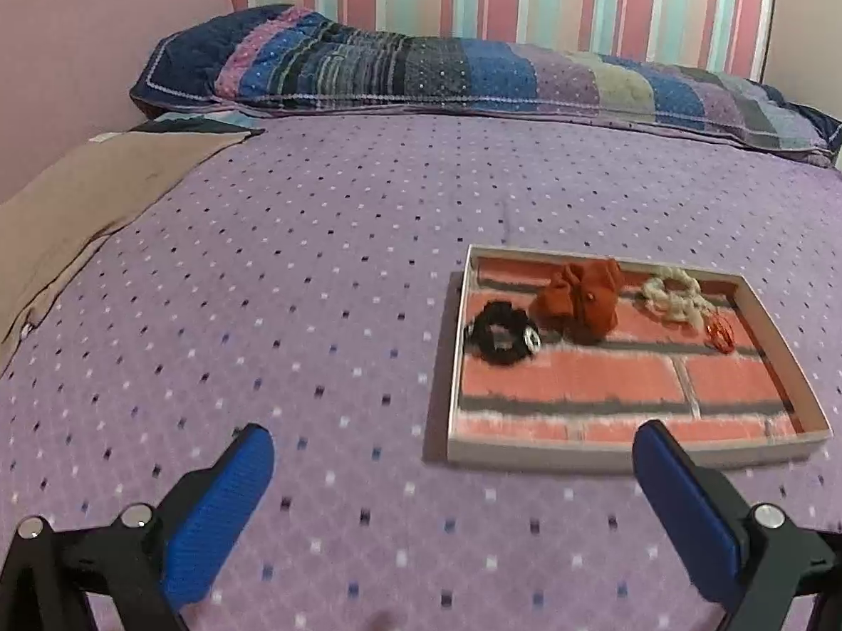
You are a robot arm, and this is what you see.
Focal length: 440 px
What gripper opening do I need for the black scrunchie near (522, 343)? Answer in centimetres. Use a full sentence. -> The black scrunchie near (522, 343) is roughly 5.7 cm across.
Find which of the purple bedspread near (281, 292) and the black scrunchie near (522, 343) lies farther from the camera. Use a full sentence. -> Of the two, the purple bedspread near (281, 292) and the black scrunchie near (522, 343), the farther is the purple bedspread.
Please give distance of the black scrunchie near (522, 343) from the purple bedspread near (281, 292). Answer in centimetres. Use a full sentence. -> Between the black scrunchie near (522, 343) and the purple bedspread near (281, 292), the distance is 25.0 cm.
